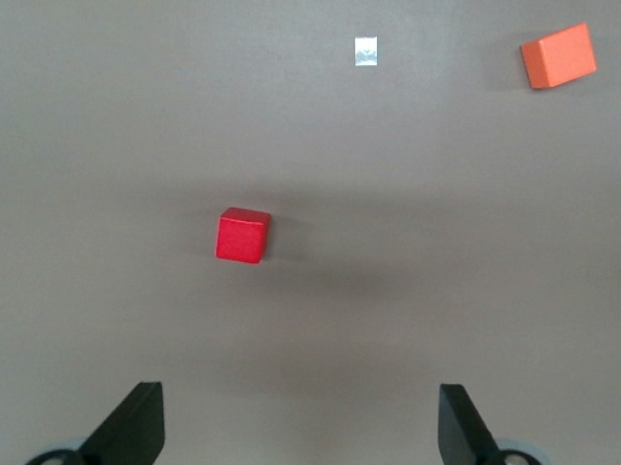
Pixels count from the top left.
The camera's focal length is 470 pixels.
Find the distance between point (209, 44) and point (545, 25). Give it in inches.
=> Approx. 14.2 inches.
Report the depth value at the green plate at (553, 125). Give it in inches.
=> Not in frame.
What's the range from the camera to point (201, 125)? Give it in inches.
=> Approx. 20.8 inches.
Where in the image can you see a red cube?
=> (242, 237)
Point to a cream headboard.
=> Cream headboard not found.
